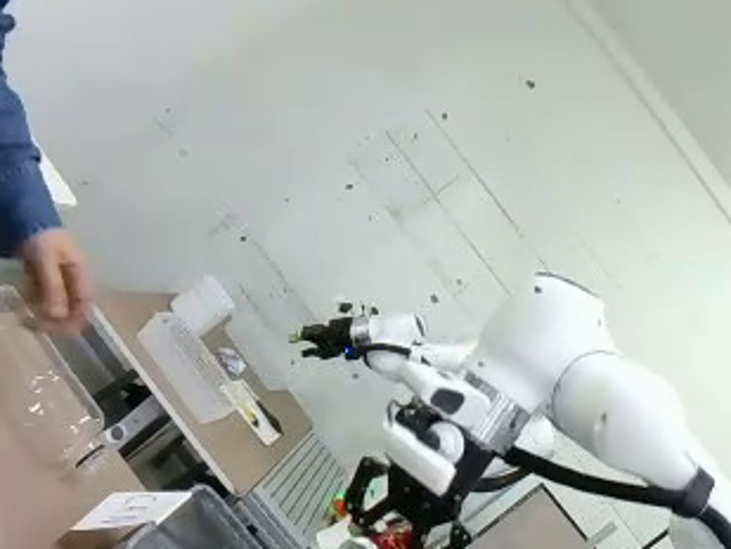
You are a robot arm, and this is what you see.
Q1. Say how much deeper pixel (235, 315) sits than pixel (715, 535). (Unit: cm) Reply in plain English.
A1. Approximately 256 cm.

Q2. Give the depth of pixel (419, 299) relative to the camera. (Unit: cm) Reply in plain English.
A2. Depth: 319 cm.

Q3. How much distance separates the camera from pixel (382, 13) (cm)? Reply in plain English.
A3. About 327 cm.

